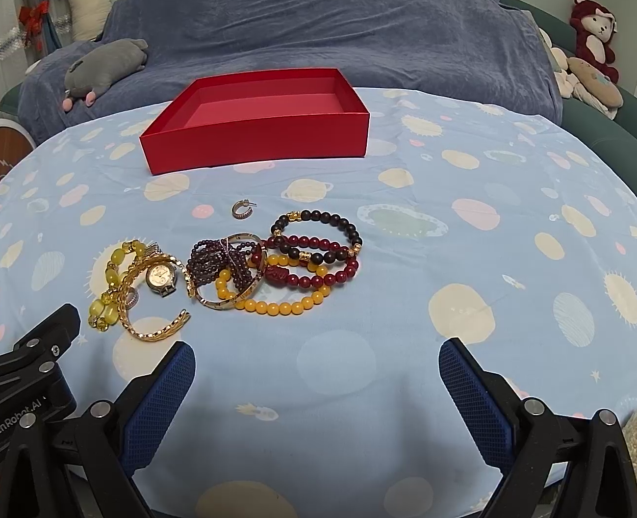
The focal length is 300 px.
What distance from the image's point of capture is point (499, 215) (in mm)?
244

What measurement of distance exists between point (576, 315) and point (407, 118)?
33.6cm

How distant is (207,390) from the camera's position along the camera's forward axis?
0.14m

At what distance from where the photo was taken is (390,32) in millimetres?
964

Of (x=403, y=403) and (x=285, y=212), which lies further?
(x=285, y=212)

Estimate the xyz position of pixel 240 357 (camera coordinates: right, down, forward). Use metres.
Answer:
(-0.044, 0.055, 0.159)

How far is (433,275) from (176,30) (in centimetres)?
156.3

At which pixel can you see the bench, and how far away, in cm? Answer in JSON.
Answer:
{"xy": [487, 273], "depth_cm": 19.8}

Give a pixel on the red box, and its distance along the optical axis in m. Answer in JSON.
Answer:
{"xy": [262, 139], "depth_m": 0.281}

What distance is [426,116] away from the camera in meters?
0.40

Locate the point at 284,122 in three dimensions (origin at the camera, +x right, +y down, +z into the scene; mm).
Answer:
(-33, -130, 269)

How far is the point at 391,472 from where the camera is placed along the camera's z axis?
0.12 m

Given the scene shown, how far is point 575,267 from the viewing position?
19.9cm

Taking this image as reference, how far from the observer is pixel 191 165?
0.29 metres

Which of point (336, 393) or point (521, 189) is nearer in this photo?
point (336, 393)

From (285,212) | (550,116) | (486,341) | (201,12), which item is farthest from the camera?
(201,12)

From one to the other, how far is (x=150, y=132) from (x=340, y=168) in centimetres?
21.4

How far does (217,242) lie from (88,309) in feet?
0.38

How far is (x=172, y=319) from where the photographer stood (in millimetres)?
174
